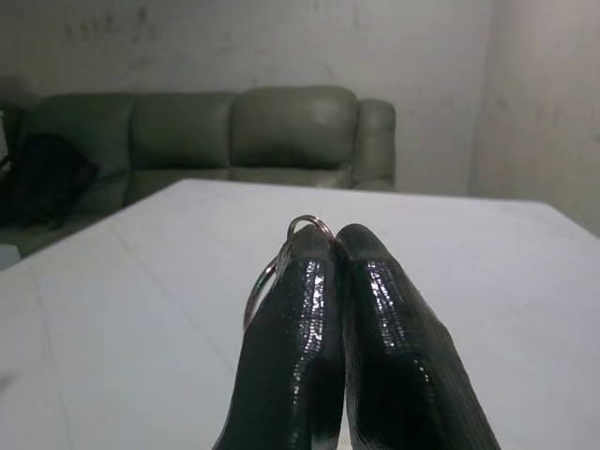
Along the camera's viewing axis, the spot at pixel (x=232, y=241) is 54.9 centimeters out.
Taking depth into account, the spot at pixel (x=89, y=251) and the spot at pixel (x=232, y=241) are 19.2 centimeters apart.
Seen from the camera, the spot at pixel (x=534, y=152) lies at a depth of 103.3 centimeters.
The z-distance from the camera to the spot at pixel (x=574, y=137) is 85.7 centimeters.
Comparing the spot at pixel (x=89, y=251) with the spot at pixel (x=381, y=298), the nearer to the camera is the spot at pixel (x=381, y=298).
